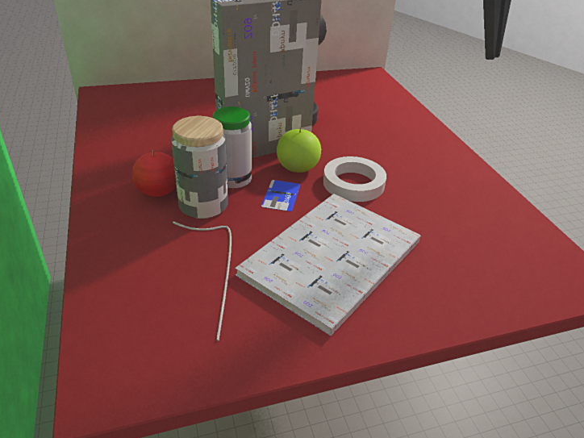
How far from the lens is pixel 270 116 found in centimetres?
96.2

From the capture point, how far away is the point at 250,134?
86.5 cm

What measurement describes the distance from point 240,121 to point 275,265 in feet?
0.836

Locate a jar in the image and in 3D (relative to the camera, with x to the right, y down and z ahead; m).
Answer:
(236,144), at (-0.093, -0.125, 0.851)

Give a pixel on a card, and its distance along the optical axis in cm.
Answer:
(281,195), 90.1 cm

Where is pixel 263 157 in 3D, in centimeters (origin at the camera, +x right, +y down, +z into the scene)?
(-5.7, -12.1, 100.2)

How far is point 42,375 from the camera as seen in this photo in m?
1.285

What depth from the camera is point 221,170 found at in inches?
31.52

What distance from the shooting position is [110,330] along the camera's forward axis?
65.3 centimetres

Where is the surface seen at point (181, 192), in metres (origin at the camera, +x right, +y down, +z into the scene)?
(-0.176, -0.043, 0.814)

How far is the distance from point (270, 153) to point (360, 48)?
533mm

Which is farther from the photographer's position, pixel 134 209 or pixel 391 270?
pixel 134 209

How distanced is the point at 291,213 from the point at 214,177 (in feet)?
0.489

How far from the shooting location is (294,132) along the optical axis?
3.051ft

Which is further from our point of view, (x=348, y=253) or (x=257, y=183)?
(x=257, y=183)

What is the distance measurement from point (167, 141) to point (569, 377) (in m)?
1.193

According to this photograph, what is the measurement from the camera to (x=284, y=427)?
1.201 metres

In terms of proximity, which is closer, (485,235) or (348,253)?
(348,253)

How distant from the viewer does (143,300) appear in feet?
2.280
